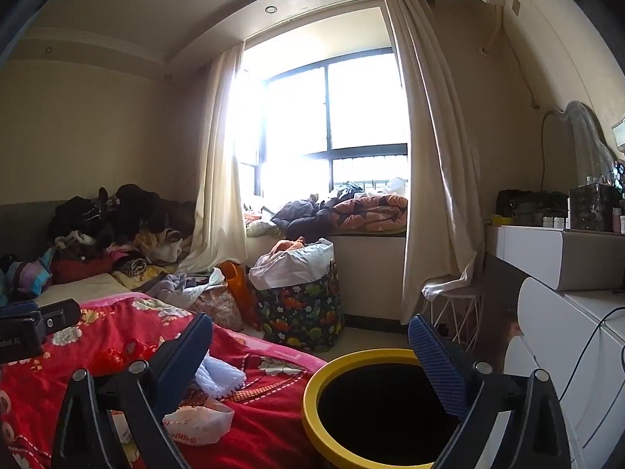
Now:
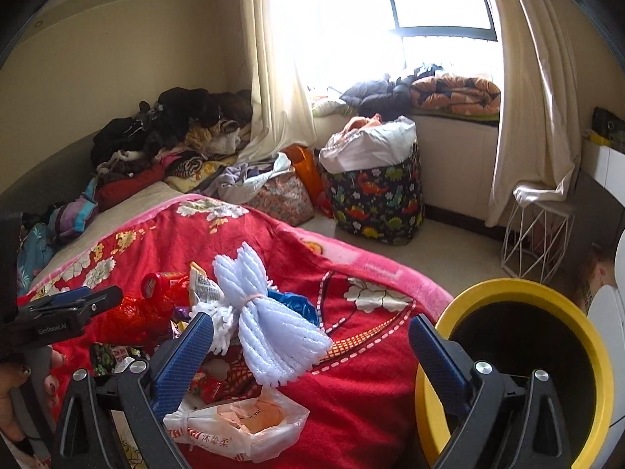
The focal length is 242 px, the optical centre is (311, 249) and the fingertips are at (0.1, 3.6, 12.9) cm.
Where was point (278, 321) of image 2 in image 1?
[215, 366]
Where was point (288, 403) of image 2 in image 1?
[222, 405]
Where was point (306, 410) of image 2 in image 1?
[232, 409]
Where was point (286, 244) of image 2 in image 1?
[220, 336]
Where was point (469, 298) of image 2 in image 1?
[337, 364]
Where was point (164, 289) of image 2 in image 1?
[141, 350]
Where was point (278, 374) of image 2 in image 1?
[216, 388]
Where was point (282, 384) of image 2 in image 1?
[218, 397]
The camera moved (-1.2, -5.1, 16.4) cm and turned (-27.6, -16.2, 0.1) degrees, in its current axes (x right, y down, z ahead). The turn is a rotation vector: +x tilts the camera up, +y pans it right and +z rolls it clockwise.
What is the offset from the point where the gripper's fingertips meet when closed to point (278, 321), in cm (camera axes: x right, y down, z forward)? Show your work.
Same point in image 1: (215, 366)
Lens distortion: too large to triangulate
Depth by eye ≈ 17.6 cm
Right of the camera ≈ -2.5 cm
Down from the camera ≈ 5.4 cm
From the fingertips = (right, down, depth) - fingertips = (-2.5, 5.4, 17.6) - (0.1, 3.6, 12.9) = (-2.6, 1.8, 4.7) cm
Would closing now pinch that exact spot? no
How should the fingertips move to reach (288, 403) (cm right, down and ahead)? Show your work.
Same point in image 1: (222, 405)
Lens distortion: too large to triangulate
Depth by eye ≈ 13.9 cm
Right of the camera ≈ -1.6 cm
Down from the camera ≈ 10.4 cm
From the fingertips = (right, down, depth) - fingertips = (-1.6, 10.4, 13.9) - (0.1, 3.6, 12.9) = (-1.7, 6.8, 1.0) cm
Would closing now pinch that exact spot? no
